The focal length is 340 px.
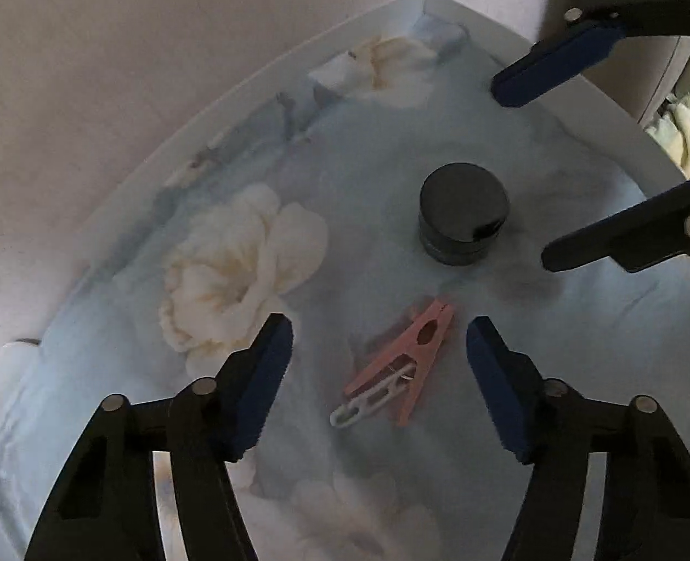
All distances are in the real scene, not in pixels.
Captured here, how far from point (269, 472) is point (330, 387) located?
61 millimetres

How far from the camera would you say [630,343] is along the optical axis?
0.134 meters

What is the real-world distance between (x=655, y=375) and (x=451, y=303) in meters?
0.132

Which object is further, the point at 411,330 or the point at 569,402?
the point at 411,330

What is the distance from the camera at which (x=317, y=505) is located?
150 mm

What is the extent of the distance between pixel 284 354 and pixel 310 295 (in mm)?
64

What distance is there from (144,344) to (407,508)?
0.174m

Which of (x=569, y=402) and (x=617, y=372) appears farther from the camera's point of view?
(x=617, y=372)

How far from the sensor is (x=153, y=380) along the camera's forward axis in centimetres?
17.3

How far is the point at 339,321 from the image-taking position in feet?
0.563

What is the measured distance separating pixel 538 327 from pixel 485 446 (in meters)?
0.066

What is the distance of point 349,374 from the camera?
0.166 meters

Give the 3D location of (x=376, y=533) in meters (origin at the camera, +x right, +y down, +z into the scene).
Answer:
(0.012, 0.133, 0.139)

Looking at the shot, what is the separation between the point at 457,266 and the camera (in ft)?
0.544

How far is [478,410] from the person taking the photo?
0.149 metres

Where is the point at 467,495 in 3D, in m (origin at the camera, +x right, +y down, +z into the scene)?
(0.058, 0.110, 0.136)

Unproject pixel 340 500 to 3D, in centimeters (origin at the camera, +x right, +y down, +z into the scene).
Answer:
(-0.5, 11.5, 14.9)

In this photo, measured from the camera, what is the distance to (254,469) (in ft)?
0.524

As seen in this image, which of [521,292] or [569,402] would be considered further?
[521,292]

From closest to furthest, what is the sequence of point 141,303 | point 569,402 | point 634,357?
point 569,402 < point 634,357 < point 141,303

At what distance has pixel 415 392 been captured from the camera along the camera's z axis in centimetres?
15.8

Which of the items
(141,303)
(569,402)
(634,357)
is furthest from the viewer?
(141,303)

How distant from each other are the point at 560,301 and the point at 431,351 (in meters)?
0.075
